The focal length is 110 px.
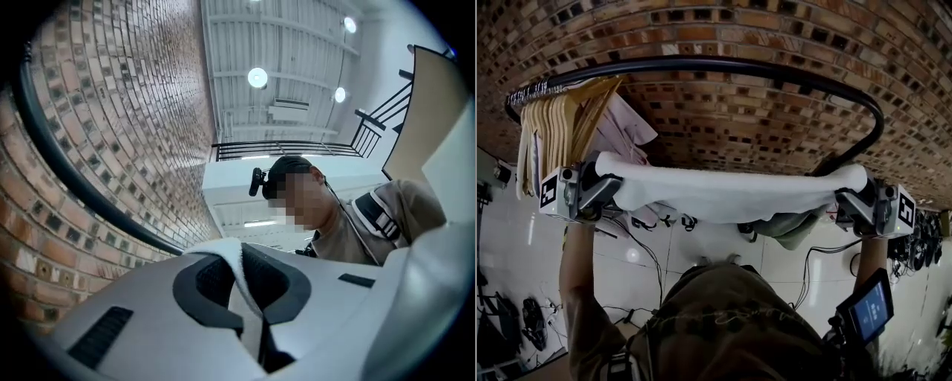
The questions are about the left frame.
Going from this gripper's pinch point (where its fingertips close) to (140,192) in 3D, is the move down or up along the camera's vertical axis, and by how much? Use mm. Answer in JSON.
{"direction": "up", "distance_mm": 36}

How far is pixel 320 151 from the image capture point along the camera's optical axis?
2642 mm

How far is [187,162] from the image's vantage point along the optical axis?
43.41 inches

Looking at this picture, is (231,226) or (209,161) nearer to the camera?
(209,161)

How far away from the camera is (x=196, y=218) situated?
1257 mm

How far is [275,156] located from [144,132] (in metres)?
2.349

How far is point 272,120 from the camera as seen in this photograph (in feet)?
13.333

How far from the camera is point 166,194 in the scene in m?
0.702

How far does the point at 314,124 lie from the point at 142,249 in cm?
621.7

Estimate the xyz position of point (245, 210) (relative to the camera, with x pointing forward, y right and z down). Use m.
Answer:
(2.984, 0.200, 0.574)

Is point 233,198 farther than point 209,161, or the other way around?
point 209,161

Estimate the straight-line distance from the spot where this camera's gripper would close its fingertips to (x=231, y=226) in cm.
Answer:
368.9

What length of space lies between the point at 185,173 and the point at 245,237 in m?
4.281

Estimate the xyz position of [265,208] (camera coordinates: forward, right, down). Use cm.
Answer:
(300.3, 75.5, 54.3)

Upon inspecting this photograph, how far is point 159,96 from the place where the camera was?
1.842 ft

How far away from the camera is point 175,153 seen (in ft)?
2.789

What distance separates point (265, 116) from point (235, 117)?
3.969 ft

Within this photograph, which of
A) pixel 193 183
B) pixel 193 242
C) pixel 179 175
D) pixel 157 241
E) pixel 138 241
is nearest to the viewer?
pixel 157 241

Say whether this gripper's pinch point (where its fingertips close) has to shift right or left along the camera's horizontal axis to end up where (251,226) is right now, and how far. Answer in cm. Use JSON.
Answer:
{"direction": "right", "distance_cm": 31.7}

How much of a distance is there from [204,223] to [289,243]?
5.114m

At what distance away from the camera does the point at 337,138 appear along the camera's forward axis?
456.5 cm

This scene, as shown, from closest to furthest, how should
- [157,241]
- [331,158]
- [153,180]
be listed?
[157,241] → [153,180] → [331,158]

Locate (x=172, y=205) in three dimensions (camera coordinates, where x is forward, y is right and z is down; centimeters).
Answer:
(76.4, -48.8, 12.5)

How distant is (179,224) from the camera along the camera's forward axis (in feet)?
2.717

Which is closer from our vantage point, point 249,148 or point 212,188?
point 212,188

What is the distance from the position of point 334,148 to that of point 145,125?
13.969ft

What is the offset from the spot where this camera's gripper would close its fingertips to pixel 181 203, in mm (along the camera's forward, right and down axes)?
(806, -502, 74)
